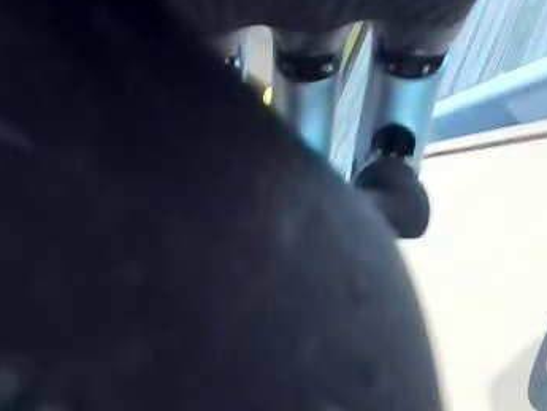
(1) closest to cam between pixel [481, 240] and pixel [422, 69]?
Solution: pixel [422, 69]
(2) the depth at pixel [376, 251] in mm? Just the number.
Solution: 77
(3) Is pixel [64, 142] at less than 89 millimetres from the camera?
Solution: Yes
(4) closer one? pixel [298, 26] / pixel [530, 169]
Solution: pixel [298, 26]
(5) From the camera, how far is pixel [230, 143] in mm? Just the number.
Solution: 70
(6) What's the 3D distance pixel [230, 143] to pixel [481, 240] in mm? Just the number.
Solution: 276
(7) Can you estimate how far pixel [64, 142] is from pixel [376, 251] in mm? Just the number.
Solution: 47
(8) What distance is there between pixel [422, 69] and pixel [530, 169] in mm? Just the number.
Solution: 224
